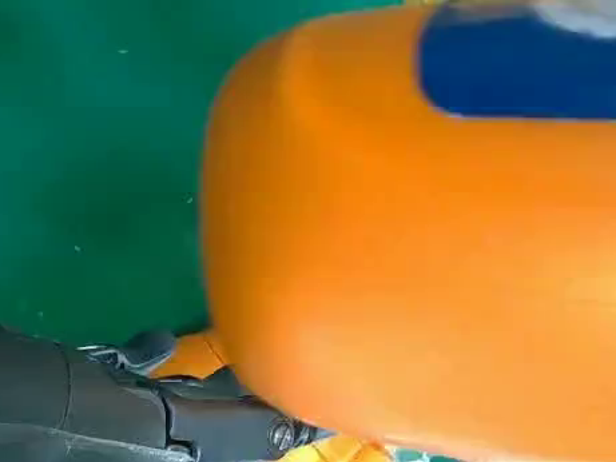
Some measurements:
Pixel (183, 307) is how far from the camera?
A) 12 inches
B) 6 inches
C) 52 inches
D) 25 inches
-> A
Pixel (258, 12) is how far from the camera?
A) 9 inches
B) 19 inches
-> A
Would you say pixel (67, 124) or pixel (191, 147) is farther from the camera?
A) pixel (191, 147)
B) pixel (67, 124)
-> A
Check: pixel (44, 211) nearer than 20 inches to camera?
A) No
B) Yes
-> B
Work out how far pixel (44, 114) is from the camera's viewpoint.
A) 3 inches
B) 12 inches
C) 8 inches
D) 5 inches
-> C
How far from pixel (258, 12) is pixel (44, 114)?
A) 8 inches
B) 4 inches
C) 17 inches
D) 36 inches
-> B
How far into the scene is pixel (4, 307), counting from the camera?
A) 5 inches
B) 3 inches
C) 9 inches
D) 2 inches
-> C
